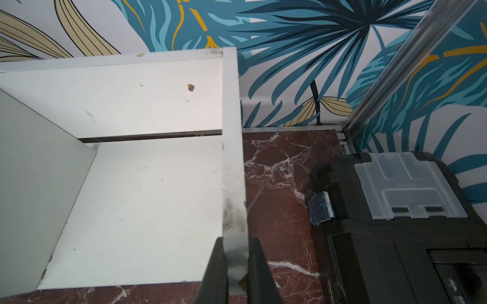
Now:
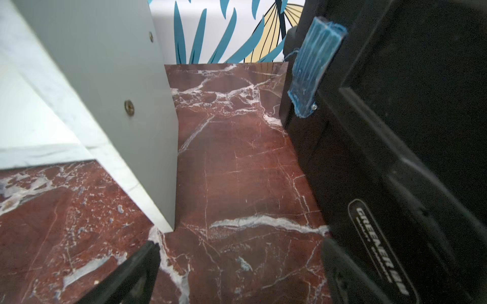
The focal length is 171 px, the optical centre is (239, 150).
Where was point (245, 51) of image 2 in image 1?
[286, 119]
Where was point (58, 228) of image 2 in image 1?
hidden
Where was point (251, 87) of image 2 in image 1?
[288, 160]
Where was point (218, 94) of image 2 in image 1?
[265, 167]
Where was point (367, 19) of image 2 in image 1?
[337, 226]
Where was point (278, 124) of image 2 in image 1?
[302, 198]
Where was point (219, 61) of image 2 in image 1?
[266, 124]
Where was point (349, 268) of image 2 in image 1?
on the gripper
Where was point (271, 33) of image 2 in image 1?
[308, 110]
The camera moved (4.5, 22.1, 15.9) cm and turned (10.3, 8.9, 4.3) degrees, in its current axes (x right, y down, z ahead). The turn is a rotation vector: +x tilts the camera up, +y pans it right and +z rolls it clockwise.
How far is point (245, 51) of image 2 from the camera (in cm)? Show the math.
Match in image 1: (286, 119)
Lens distortion: small, but non-square pixels can throw off triangulation
Depth ≈ 40.3 cm
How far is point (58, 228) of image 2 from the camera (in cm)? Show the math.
Match in image 1: hidden, so can't triangulate
Depth ≈ 16.2 cm
